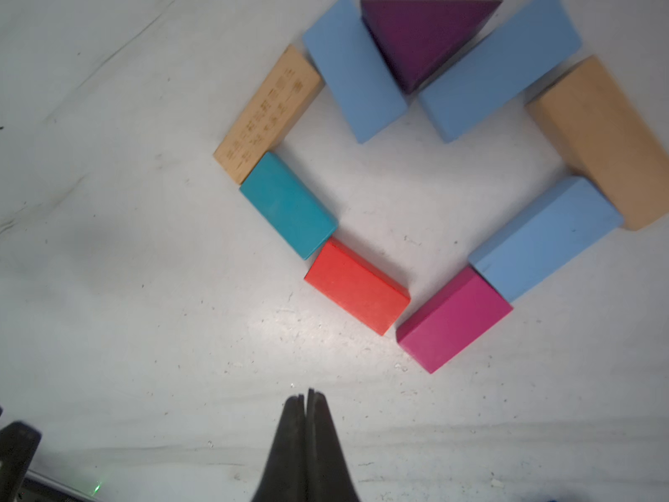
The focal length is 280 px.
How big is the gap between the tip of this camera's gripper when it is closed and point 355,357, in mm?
114

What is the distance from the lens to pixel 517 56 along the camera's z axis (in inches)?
5.40

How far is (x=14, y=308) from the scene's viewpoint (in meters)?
0.251

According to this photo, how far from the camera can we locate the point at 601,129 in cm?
14.0

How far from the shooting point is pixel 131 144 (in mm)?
191

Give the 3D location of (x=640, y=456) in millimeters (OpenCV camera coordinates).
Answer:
(185, 117, 190)

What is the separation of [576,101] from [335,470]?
6.77 inches

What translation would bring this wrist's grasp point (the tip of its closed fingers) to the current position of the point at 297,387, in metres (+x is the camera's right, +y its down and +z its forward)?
(-0.021, 0.049, 0.124)

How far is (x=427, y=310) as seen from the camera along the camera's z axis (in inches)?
6.96

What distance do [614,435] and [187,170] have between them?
317mm

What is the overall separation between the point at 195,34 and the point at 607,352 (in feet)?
0.995

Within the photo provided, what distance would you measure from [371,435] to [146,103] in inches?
10.99

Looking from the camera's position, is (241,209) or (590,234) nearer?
(590,234)

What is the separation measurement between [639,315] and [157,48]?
32.3 centimetres

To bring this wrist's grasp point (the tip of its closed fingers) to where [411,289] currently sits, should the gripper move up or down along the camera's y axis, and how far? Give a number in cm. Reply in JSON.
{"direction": "up", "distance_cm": 2.8}

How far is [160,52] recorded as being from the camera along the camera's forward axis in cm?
17.4

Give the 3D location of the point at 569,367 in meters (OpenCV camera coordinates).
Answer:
(0.140, 0.065, 0.183)

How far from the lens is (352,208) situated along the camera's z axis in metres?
0.178

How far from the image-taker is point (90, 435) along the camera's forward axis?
10.80 inches

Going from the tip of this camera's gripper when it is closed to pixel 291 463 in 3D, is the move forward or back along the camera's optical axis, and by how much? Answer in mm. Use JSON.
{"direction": "back", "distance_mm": 30}

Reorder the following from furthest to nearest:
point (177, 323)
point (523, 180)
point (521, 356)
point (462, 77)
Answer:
1. point (177, 323)
2. point (521, 356)
3. point (523, 180)
4. point (462, 77)

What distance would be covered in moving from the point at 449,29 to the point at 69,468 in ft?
1.667

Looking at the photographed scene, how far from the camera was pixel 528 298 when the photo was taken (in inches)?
6.97

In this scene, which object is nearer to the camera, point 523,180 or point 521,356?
point 523,180

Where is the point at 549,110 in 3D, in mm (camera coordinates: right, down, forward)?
(99, -61, 142)

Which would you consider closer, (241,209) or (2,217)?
(241,209)

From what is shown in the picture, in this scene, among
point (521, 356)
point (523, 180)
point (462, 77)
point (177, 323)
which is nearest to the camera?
point (462, 77)
